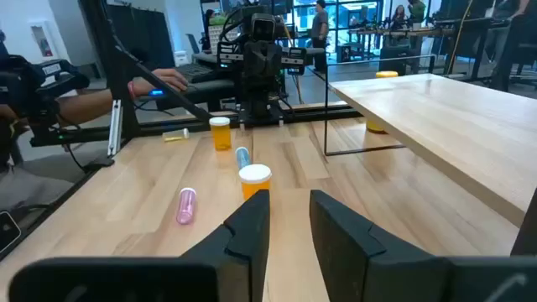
Query: Which way is the white cap at column 254, row 174, left or right of the gripper jaws?
Result: Left
Query: If we only count the gripper's forward direction, how far is the white cap at column 254, row 174 from the fingertips?
Result: About 24.2 centimetres
